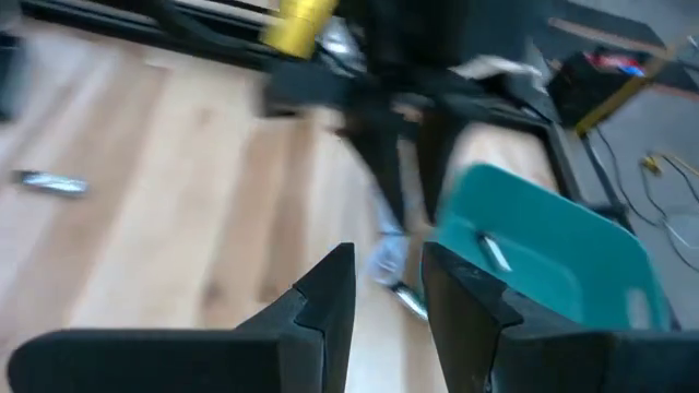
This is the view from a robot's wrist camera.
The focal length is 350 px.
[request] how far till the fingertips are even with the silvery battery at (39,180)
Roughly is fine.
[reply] 19 centimetres
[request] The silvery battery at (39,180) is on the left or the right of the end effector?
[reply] Left
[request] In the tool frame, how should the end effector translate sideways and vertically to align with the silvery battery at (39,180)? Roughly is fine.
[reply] 28 centimetres to the left, then 4 centimetres down
